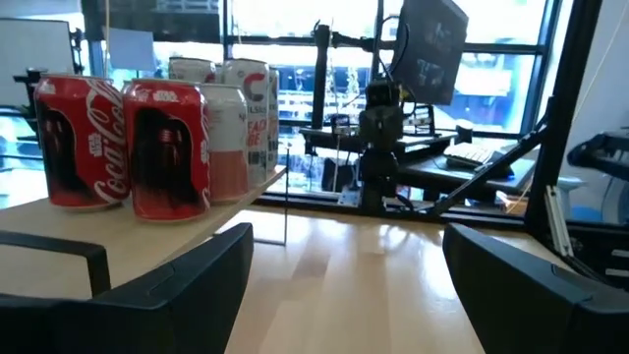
**Question:** hmm, the cans at column 167, row 147... left of my hand or right?
**Answer:** left

**Question:** how far ahead of the gripper tips is the cans at column 167, row 147 along its axis
A rough figure will do.
**Answer:** about 0.15 m

